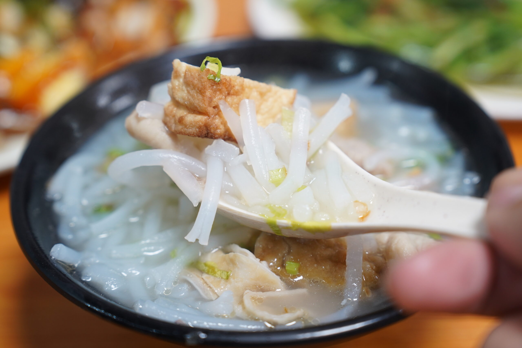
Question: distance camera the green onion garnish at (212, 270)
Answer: 0.189 m

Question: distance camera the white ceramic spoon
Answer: 0.172 m

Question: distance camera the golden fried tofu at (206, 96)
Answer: 0.176 m

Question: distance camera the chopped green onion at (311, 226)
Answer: 0.170 m

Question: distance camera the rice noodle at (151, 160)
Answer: 0.185 m

